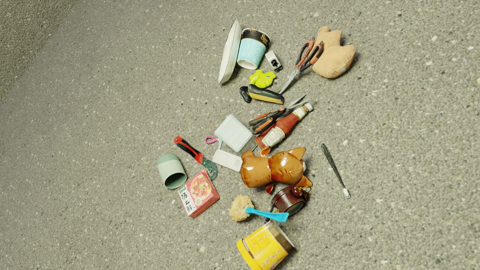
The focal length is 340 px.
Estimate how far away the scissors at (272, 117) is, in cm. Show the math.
Edges: (251, 131), (306, 94)
Physical size parallel to the image plane ≈ 21.0 cm
Size in the image = √((306 − 251)² + (131 − 94)²) = 66 px
Distance from the camera = focal length × physical size ÷ size in the image = 340 × 21.0 ÷ 66 = 108.2 cm
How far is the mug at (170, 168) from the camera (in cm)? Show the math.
Edges: (164, 154), (178, 187)
Physical size parallel to the image plane ≈ 12.8 cm
Size in the image = √((178 − 164)² + (187 − 154)²) = 36 px
Distance from the camera = focal length × physical size ÷ size in the image = 340 × 12.8 ÷ 36 = 120.9 cm
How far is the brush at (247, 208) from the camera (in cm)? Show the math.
Edges: (233, 201), (284, 222)
Physical size parallel to the image plane ≈ 15.5 cm
Size in the image = √((284 − 233)² + (222 − 201)²) = 55 px
Distance from the camera = focal length × physical size ÷ size in the image = 340 × 15.5 ÷ 55 = 95.8 cm
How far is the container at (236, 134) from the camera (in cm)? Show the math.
Edges: (216, 129), (243, 152)
Physical size parallel to the image plane ≈ 11.5 cm
Size in the image = √((243 − 216)² + (152 − 129)²) = 35 px
Distance from the camera = focal length × physical size ÷ size in the image = 340 × 11.5 ÷ 35 = 111.7 cm
